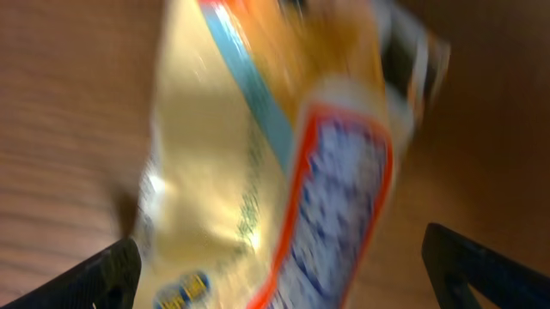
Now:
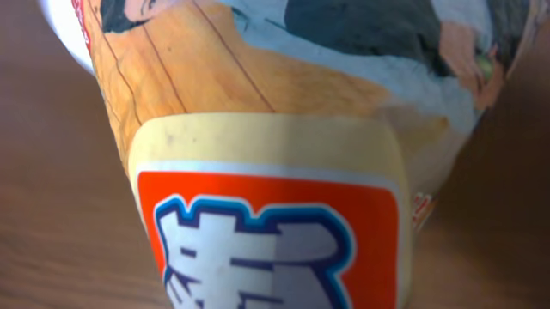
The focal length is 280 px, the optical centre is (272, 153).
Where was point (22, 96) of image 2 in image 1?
out of view
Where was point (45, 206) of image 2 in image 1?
out of view
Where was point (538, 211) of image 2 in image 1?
[479, 164]
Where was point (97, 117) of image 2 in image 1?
out of view
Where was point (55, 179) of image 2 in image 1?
out of view
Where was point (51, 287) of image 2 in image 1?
out of view
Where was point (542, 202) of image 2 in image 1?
[485, 156]
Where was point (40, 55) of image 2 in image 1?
out of view
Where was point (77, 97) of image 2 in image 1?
out of view
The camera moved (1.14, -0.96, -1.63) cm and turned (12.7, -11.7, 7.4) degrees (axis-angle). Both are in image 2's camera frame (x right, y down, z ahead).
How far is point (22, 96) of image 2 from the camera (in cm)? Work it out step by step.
Same point in image 1: out of view, so can't triangulate
Depth ≈ 18.1 cm
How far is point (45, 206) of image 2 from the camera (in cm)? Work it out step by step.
Same point in image 1: out of view, so can't triangulate
Depth ≈ 17.1 cm
